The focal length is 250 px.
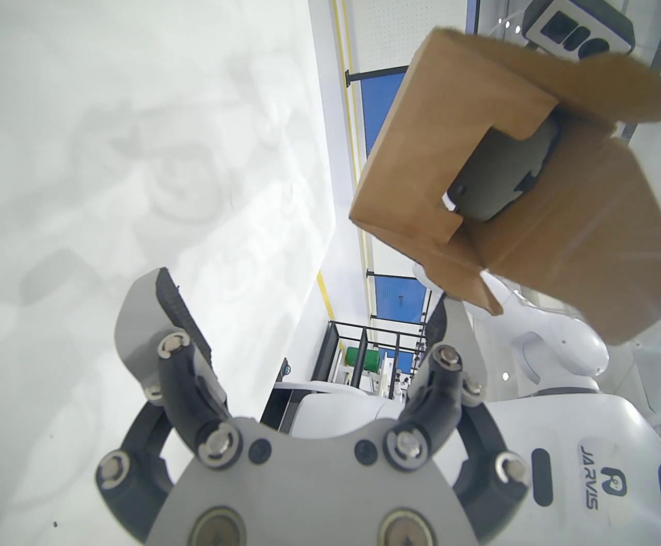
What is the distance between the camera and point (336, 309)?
2825 millimetres

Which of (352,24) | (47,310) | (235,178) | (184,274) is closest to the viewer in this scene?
(47,310)

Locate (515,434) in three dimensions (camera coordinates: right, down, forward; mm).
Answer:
(296, 233, 346)

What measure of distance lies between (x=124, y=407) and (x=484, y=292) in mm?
249

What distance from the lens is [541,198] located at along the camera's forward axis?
0.356 ft

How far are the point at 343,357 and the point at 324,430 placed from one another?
2.64m

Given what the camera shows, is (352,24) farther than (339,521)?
Yes

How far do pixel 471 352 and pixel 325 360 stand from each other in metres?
2.54

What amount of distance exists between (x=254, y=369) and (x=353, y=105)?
9.844ft

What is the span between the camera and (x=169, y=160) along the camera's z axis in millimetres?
193

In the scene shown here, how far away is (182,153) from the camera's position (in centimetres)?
20.4

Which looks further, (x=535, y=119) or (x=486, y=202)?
(x=486, y=202)

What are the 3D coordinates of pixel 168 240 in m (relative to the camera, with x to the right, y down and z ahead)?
(-0.122, -0.030, 0.202)

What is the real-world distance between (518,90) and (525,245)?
0.213 ft

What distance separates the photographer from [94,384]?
15.5 cm

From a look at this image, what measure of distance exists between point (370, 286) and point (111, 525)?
4.02 metres

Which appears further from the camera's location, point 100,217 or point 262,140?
point 262,140

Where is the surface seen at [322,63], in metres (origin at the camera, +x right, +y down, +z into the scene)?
(0.052, -1.692, 1.886)

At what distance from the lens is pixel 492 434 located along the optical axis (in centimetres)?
7.1

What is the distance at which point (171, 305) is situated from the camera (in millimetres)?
92

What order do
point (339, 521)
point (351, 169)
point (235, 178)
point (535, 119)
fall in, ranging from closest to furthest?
point (339, 521) < point (535, 119) < point (235, 178) < point (351, 169)

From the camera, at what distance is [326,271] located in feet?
7.91

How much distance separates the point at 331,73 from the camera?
6.861 feet
